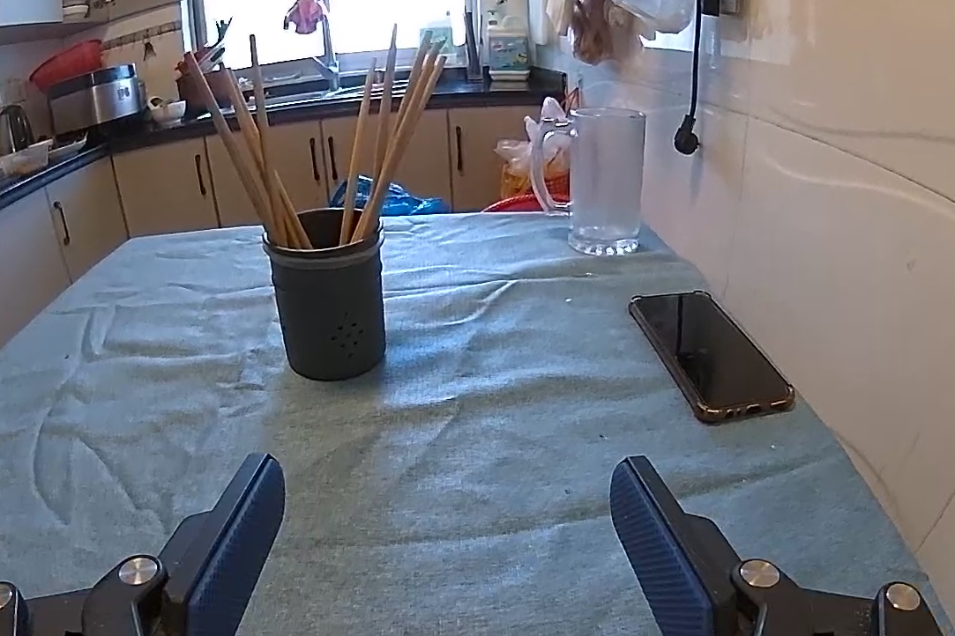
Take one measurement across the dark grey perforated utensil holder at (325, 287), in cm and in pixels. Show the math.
Physical size: about 12.4 cm
Edge pixels: (321, 210), (329, 379)
Size in pixels = sqrt((329 - 321)^2 + (379 - 210)^2) = 169 px
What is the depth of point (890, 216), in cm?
34.3
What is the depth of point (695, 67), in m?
0.638
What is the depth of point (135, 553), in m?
0.232
